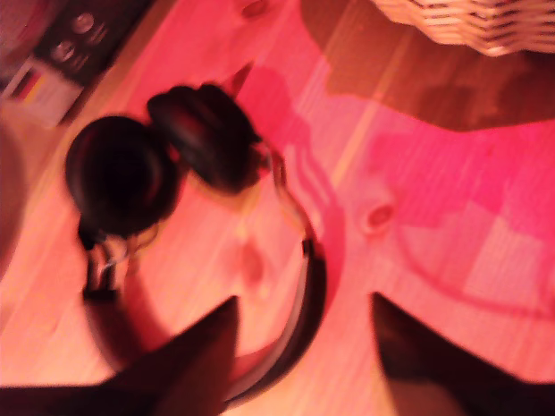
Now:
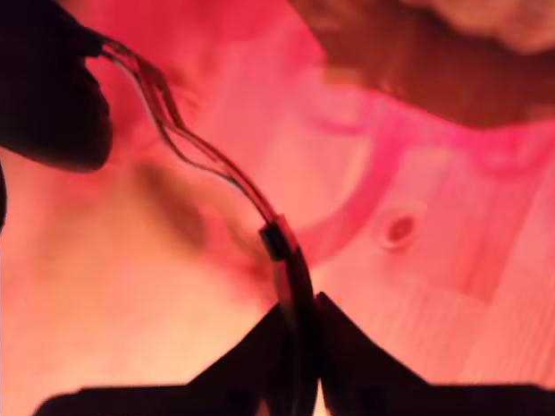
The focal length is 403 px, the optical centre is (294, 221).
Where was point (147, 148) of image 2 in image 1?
hidden
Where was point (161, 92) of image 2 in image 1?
hidden
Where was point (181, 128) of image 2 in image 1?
hidden
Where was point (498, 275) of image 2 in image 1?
[470, 265]
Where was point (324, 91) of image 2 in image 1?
[323, 96]
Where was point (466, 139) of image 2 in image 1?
[445, 137]
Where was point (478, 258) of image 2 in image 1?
[451, 247]
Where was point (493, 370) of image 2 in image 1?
hidden
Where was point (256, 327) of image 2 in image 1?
on the gripper
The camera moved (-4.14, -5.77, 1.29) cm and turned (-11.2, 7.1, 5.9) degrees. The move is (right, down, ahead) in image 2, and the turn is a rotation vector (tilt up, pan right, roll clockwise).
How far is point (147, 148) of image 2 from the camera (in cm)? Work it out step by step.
Same point in image 1: hidden, so can't triangulate
Estimated depth: about 25.9 cm
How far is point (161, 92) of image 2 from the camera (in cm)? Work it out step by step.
Same point in image 1: hidden, so can't triangulate
Estimated depth: about 25.6 cm
